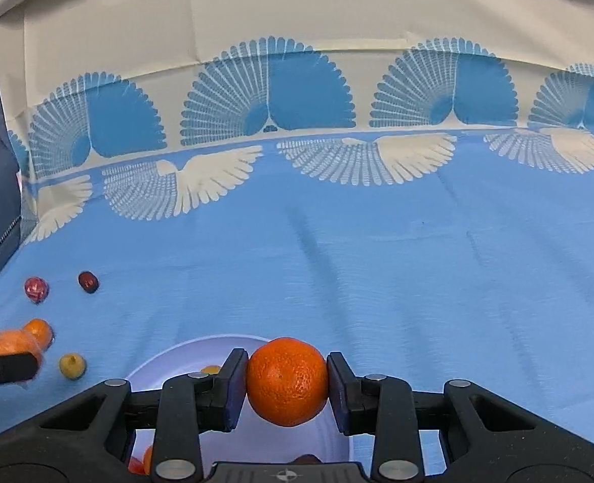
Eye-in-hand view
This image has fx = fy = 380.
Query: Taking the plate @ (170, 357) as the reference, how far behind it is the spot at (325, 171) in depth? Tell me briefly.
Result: It's 8.8 in deeper.
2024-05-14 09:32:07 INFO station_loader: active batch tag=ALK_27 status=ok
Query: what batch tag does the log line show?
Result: the batch tag is ALK_27.
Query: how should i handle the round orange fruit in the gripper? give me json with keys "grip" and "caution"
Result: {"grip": "gentle, even pressure from both sides", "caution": "don't squeeze hard or it may bruise or split"}
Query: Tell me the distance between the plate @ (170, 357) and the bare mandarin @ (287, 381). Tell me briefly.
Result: roughly 8.4 in
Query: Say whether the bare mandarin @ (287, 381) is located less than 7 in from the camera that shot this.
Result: Yep.
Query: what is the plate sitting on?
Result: the plate is sitting on a blue cloth.
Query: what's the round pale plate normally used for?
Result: it's normally used for holding or serving food.
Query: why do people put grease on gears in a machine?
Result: grease cuts down friction and wear where the gear teeth rub together.
